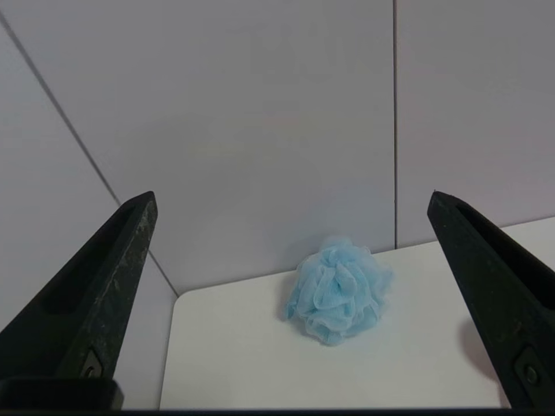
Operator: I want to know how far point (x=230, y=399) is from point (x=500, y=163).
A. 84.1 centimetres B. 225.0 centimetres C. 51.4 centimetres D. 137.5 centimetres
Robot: C
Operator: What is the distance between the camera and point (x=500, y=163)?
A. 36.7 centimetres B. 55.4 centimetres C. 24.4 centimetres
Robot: B
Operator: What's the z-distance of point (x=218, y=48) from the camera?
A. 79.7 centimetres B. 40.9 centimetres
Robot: B
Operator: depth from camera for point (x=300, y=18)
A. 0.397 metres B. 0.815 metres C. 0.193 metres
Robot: A
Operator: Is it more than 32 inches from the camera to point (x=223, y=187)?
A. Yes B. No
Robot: B
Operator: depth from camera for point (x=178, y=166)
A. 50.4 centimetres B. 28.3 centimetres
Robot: A
